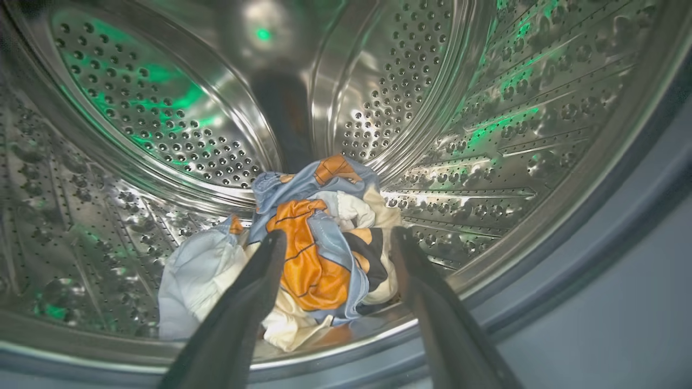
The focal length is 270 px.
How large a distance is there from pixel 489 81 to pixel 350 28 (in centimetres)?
18.1

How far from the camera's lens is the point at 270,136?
0.372m

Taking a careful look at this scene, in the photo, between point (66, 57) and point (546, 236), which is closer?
point (546, 236)

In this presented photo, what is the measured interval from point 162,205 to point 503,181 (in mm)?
422

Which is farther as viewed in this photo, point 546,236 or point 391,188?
point 391,188

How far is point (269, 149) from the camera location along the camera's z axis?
385 mm

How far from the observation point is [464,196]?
12.77 inches

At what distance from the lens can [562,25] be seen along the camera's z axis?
0.243 m

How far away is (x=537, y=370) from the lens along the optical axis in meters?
0.115

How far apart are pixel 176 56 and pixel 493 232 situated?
0.400 meters

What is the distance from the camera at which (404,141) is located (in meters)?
0.422

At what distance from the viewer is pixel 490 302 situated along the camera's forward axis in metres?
0.149

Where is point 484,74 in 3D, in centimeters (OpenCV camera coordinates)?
(17.6, -14.4, 33.4)

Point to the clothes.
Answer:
(313, 260)

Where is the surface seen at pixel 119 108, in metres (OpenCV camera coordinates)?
(-0.278, -0.097, 0.318)

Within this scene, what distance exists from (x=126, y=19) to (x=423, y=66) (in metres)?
0.352

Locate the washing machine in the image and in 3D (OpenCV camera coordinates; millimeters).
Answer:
(486, 108), at (173, -97, 324)

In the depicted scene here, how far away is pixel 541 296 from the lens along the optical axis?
0.425ft
